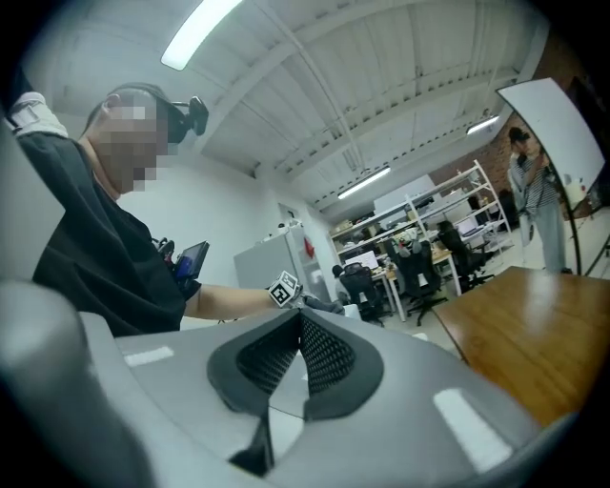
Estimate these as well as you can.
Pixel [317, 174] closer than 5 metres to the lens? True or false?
True

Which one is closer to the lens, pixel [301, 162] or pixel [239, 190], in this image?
Pixel [239, 190] is the nearer one.

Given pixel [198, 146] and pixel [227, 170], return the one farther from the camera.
My answer is pixel [227, 170].

